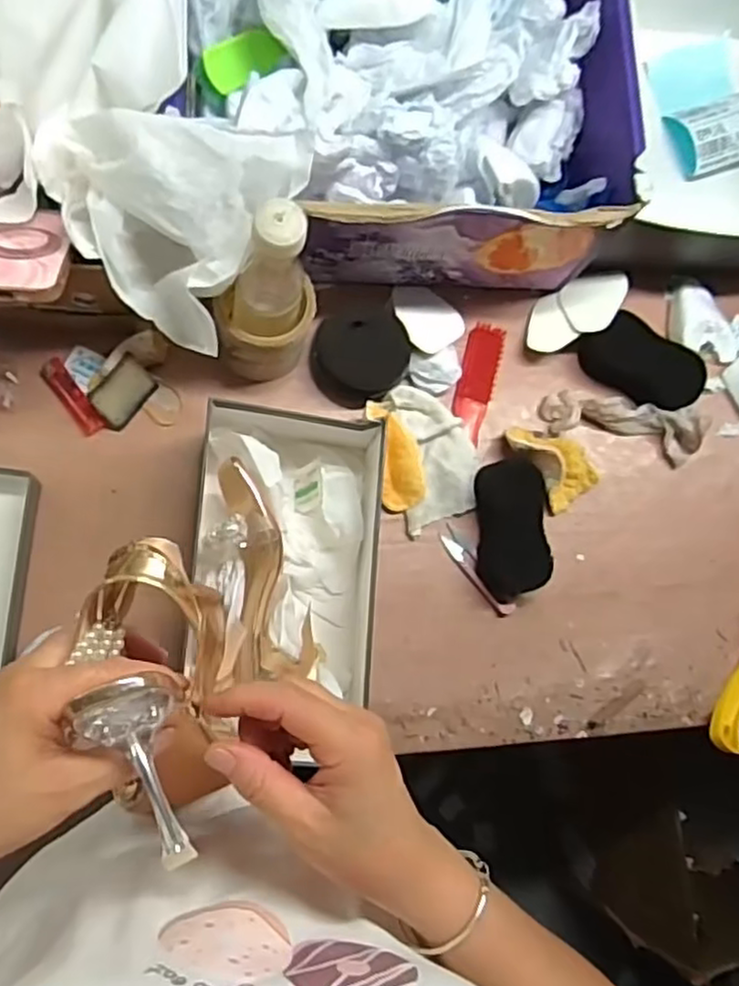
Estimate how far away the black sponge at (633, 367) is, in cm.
71.3
